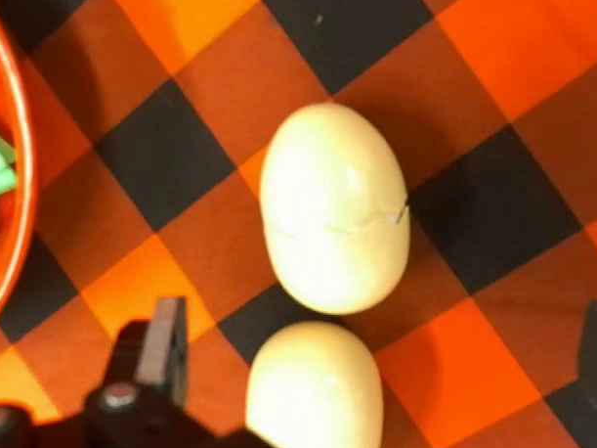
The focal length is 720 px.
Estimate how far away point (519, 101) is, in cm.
22.2
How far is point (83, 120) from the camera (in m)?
0.264
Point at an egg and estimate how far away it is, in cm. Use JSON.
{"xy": [329, 183], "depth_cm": 19.2}
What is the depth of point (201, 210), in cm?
25.8
